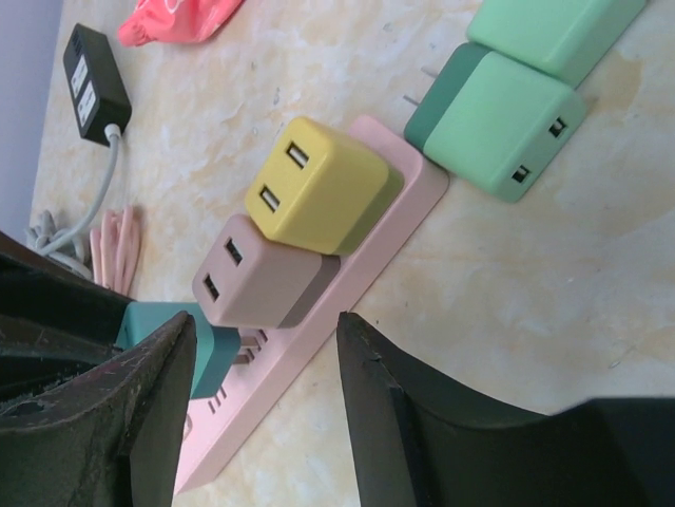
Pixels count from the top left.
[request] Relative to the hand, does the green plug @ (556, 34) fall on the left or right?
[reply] Right
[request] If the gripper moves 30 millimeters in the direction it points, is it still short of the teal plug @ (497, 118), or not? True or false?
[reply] True
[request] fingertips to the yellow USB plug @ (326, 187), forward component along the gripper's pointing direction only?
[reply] 33 millimeters
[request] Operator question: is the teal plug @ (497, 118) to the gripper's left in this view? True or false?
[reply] False
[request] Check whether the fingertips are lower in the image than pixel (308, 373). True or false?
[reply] False
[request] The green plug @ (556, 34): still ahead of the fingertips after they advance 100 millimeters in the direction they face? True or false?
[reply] False
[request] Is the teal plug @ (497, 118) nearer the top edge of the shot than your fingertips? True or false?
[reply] True
